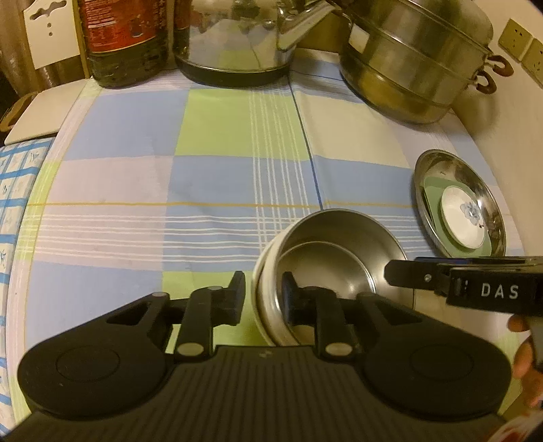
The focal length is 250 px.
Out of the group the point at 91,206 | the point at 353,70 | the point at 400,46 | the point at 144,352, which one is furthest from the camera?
the point at 353,70

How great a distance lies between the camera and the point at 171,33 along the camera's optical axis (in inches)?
13.75

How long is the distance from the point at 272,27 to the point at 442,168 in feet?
1.12

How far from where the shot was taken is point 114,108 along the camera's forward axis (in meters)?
0.33

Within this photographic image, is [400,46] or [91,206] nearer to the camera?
[91,206]

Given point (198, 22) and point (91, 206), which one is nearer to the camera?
point (91, 206)

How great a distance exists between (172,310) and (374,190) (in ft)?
0.97

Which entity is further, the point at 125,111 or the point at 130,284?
the point at 125,111

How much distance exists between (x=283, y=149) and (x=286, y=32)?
0.595ft

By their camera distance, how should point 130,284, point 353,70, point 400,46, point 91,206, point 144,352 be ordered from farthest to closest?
point 353,70, point 400,46, point 91,206, point 130,284, point 144,352

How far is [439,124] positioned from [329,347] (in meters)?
0.58

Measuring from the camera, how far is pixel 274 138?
1.108 feet

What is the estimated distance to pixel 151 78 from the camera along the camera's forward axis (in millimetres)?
371

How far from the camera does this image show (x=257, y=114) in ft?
1.17

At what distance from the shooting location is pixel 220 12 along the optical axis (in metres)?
0.28

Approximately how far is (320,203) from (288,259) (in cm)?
12.4

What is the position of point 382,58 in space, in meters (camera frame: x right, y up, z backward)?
(0.190, 0.254, -0.320)

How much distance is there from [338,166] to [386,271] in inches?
7.81

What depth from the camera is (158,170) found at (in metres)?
0.28

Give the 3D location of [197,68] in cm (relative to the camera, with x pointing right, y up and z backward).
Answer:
(-11.0, 24.0, -35.2)

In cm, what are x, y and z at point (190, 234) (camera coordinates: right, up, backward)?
(-7.8, -1.9, -25.5)

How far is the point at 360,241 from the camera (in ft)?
0.62

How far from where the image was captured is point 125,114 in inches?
12.72
